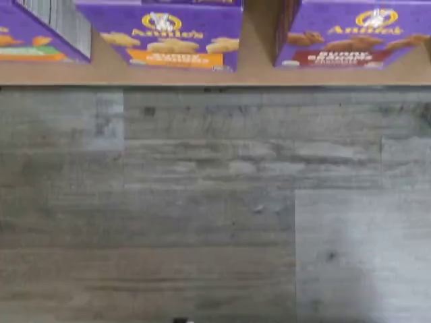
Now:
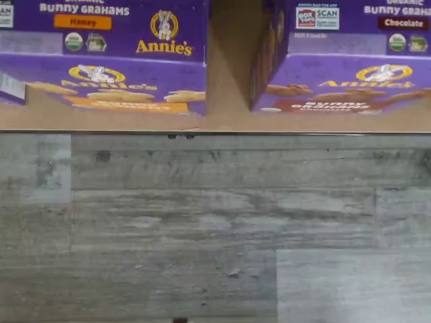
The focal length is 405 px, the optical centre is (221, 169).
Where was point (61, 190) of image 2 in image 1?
[116, 139]
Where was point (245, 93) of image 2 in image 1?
[268, 53]
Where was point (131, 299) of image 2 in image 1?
[173, 229]
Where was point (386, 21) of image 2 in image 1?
out of view
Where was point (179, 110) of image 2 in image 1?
[215, 64]
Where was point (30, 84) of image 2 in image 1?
[104, 36]
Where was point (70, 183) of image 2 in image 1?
[123, 134]
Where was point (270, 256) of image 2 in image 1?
[290, 195]
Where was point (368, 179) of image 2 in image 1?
[375, 129]
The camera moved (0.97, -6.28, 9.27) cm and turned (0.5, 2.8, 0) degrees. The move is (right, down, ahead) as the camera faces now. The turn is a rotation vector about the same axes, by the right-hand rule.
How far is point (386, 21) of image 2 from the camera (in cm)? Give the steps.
Same point in image 1: out of view, so can't triangulate
Depth by eye: about 23.5 cm
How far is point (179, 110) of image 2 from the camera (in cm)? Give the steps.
Same point in image 1: (215, 64)
Lens distortion: small
With the camera's turn undone = (215, 64) rotated by (-0.5, -2.8, 0) degrees = (195, 68)
Disparity in y = 68 - 110 = -42 px
Pixels from centre = 68 - 169 = -101 px
Depth = (focal length * move down - pixels from centre * move ahead) / disparity = (405 * (-6.28) - (-101) * 9.27) / (-42) = (-2543.4 - (-936.27)) / (-42) = -1607.13 / (-42) = 38.3 cm
